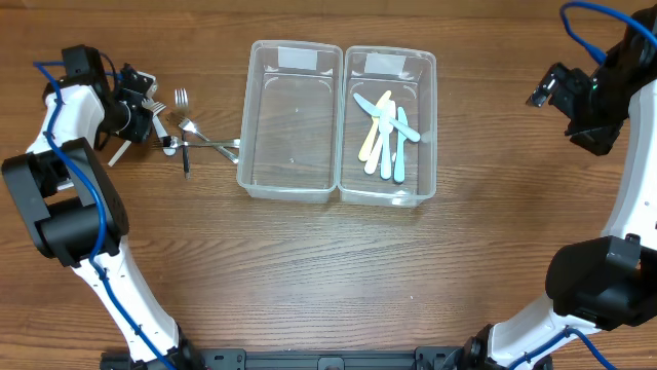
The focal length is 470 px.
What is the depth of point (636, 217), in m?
0.448
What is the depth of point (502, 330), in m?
0.672
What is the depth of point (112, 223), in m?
0.542
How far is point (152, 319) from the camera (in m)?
0.636
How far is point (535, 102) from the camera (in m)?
0.682
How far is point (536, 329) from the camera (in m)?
0.580
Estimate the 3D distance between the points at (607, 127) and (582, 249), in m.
0.269
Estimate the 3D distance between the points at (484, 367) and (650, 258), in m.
0.317
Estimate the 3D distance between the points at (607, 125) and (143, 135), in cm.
76.5
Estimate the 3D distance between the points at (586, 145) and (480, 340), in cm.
33.9
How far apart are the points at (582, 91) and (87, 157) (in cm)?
64.0
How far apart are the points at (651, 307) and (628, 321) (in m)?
0.035
